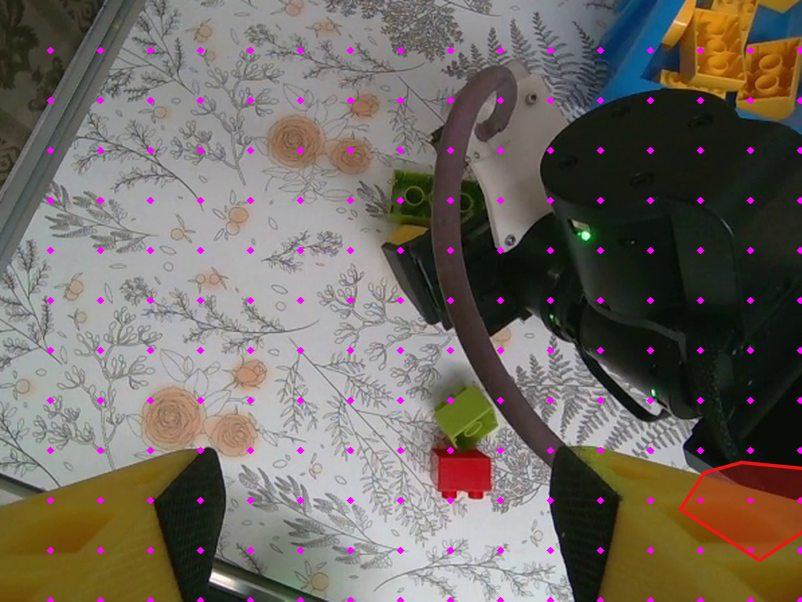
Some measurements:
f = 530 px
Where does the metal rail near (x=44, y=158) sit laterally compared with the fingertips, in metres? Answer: left: 0.238 m
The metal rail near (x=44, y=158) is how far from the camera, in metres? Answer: about 0.366 m
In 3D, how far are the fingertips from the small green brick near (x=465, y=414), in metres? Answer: about 0.227 m
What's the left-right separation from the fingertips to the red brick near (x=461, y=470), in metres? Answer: right: 0.047 m
